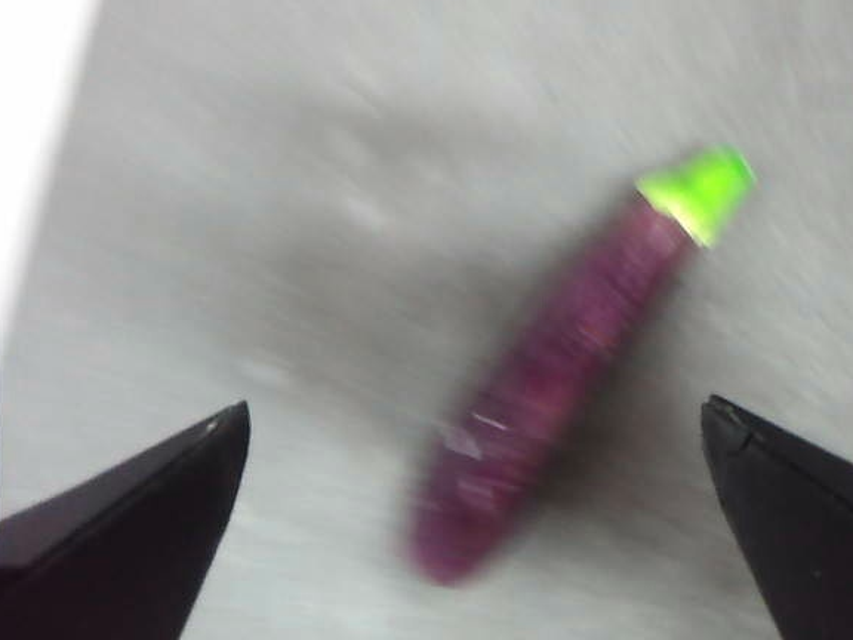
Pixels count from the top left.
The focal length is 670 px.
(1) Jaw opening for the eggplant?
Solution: 3.2cm
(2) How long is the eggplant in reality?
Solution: 18.1cm
